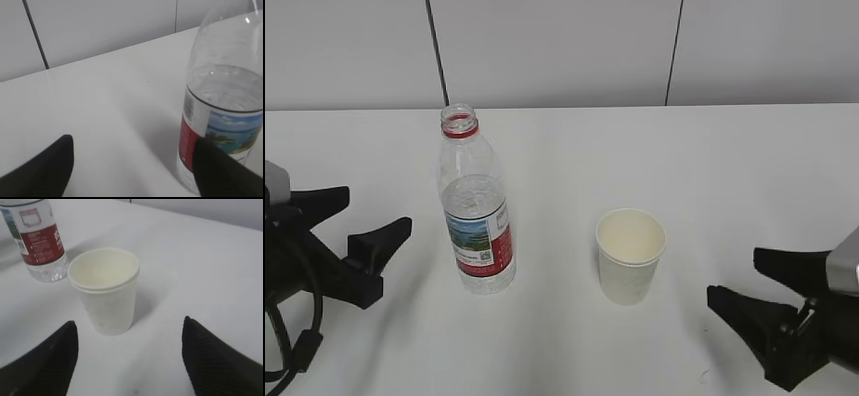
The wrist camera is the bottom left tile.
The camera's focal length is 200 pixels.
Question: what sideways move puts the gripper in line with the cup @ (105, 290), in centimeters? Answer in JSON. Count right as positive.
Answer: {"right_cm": -2.3}

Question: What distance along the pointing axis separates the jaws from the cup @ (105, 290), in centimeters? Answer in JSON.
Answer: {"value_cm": 7.6}

